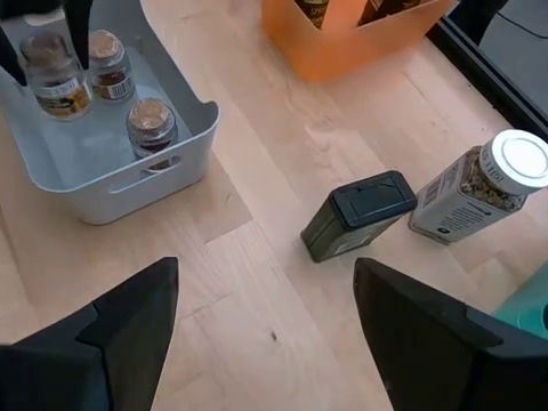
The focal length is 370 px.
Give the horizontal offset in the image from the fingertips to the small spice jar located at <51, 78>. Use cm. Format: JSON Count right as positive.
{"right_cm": -14}

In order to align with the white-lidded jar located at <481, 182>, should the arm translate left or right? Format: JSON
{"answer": "right"}

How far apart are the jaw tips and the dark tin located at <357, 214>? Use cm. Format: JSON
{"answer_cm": 15}

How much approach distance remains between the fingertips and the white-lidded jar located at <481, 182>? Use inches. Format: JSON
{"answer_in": 6}

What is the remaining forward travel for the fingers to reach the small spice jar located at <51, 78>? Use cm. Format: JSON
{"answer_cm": 17}

